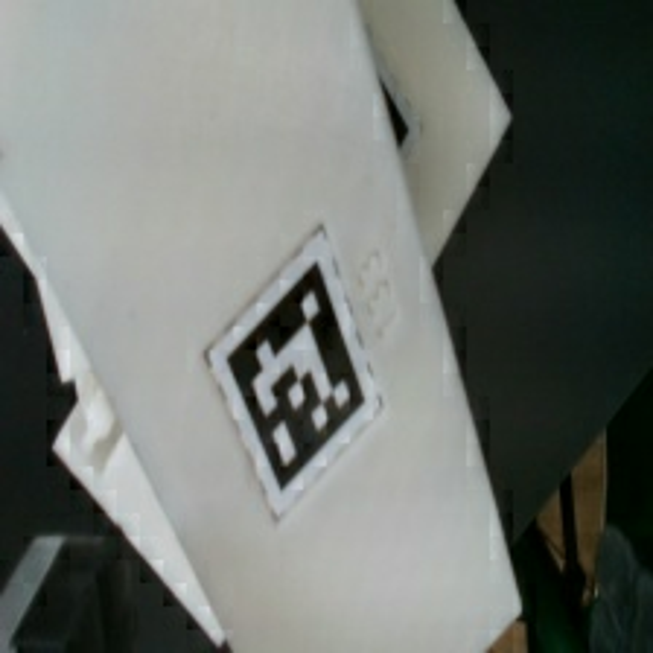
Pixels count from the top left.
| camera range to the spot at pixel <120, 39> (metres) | 0.07 |
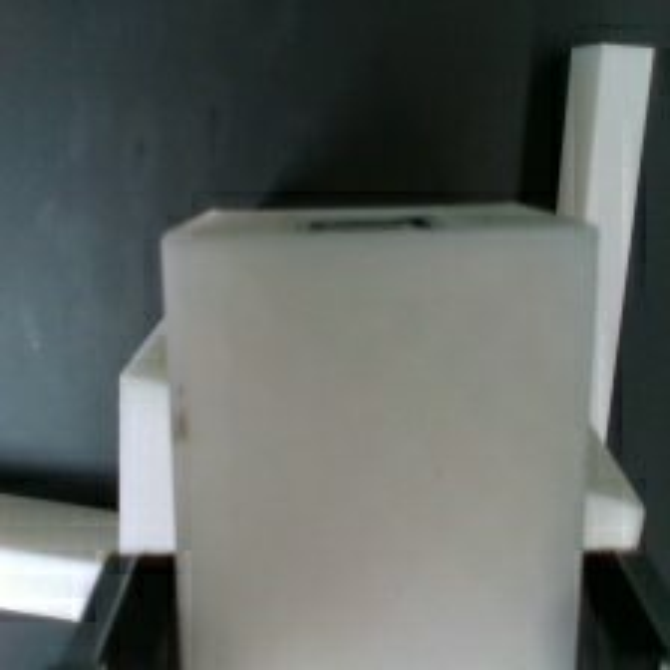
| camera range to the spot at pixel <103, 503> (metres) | 0.27 |
